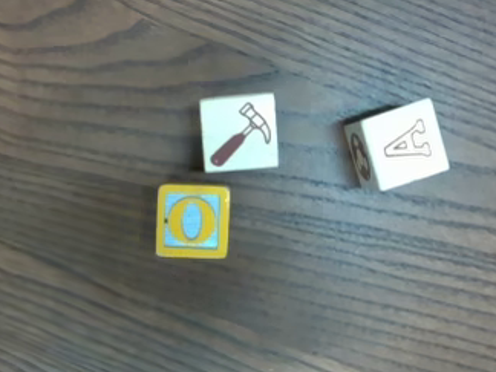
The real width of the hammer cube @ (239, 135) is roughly 2.9 cm.
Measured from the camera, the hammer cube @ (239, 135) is 20.0 cm away.
